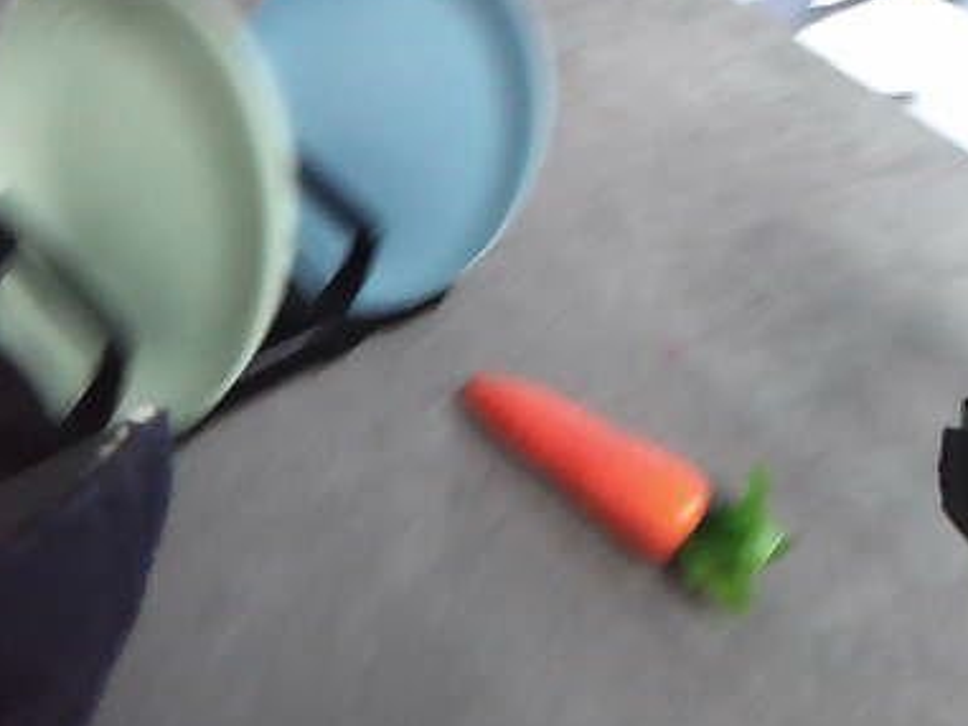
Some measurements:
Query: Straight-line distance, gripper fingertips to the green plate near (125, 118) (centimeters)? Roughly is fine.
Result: 43 centimeters from the fingertips.
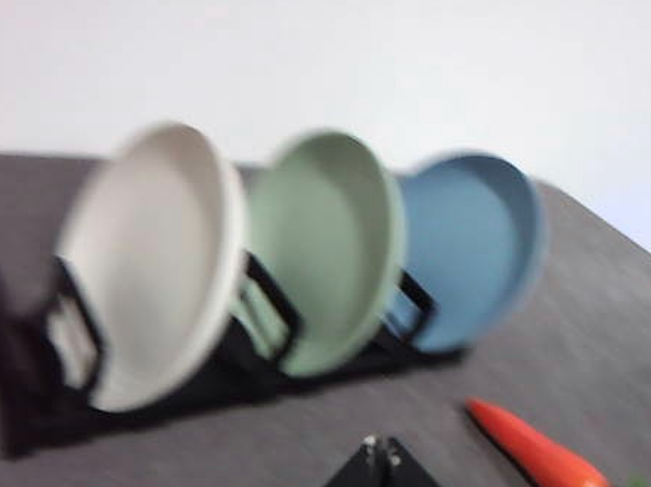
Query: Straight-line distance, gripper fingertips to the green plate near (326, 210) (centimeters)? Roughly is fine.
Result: 44 centimeters from the fingertips.
